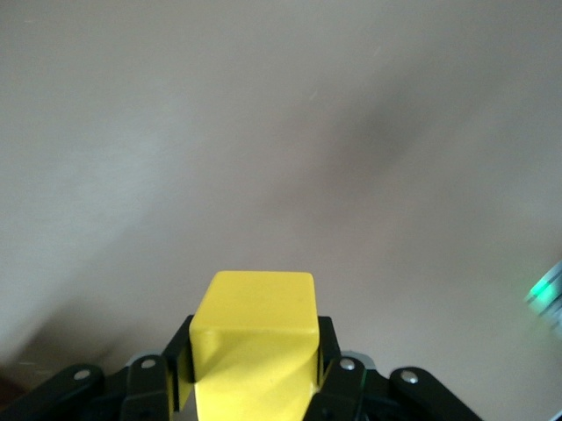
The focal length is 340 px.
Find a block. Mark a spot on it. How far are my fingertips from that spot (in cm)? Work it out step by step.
Where the fingertips would meet: at (260, 335), depth: about 16.4 cm
Block: at (255, 338), depth: about 12.8 cm
Ahead = object depth - fingertip depth = 12.8 - 16.4 = -3.6 cm
Right of the fingertips: about 0.0 cm
Down from the fingertips: about -1.2 cm
Total distance = sqrt(ahead^2 + right^2 + down^2) = sqrt((-3.6)^2 + 0.0^2 + (-1.2)^2) = 3.8 cm
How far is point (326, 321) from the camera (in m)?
0.148
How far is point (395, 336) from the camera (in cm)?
54.4
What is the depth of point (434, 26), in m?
0.428
